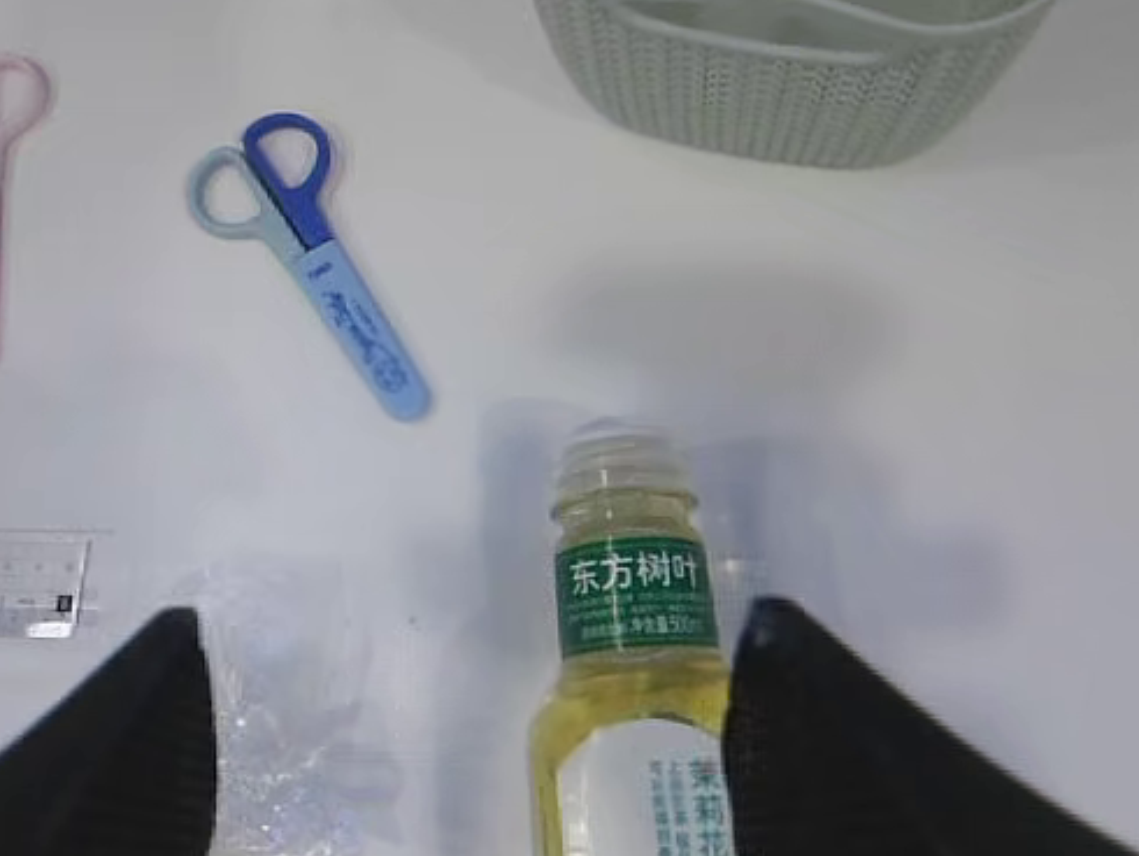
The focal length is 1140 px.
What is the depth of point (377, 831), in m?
0.322
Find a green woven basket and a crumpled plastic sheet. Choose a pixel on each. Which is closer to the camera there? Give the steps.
Green woven basket: at (796, 1), depth ≈ 27.4 cm
Crumpled plastic sheet: at (287, 745), depth ≈ 33.3 cm
Compare the depths: 27.4 < 33.3
Closer to the camera: green woven basket
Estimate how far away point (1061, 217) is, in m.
0.354
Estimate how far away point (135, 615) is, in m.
0.353
